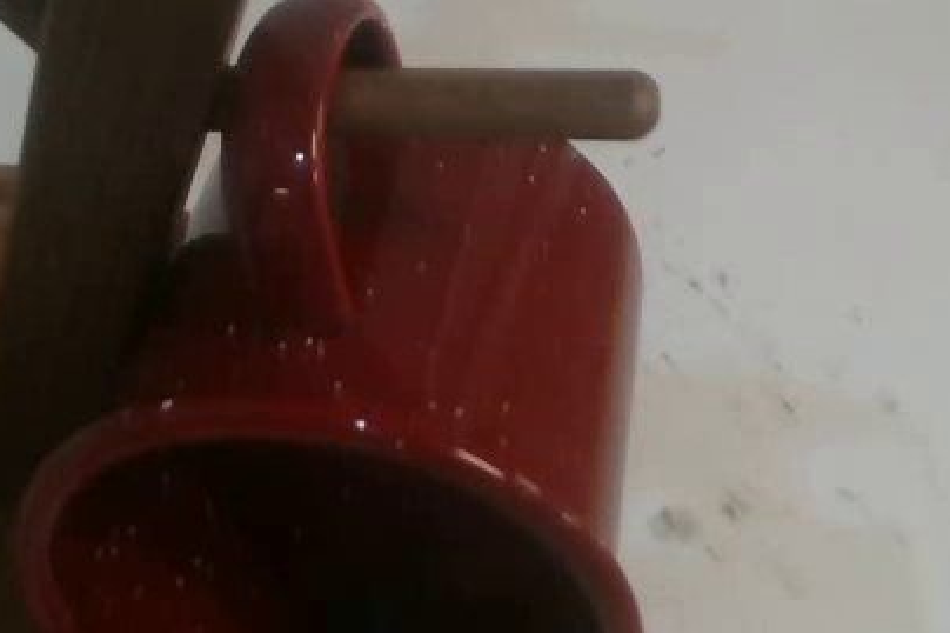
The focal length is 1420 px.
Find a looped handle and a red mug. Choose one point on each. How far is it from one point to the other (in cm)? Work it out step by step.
Looped handle: pixel (311, 34), depth ≈ 19.7 cm
Red mug: pixel (379, 375), depth ≈ 19.5 cm
Offset across the image ≈ 4.8 cm
Depth offset = 19.7 - 19.5 = 0.2 cm
Straight-line distance = √(offset across the image² + depth offset²) = √(4.8² + 0.2²) = 4.8 cm
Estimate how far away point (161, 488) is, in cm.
25.1
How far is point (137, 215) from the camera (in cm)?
20.9
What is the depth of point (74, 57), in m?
0.186
